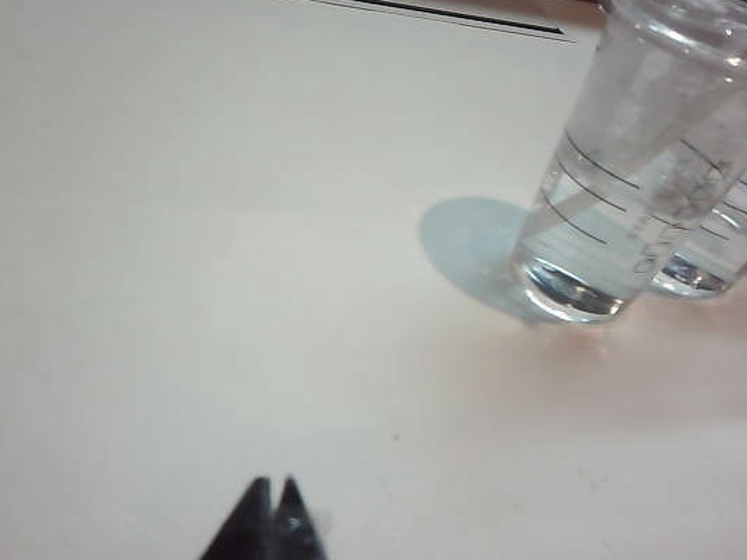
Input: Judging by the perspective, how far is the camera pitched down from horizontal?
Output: around 41°
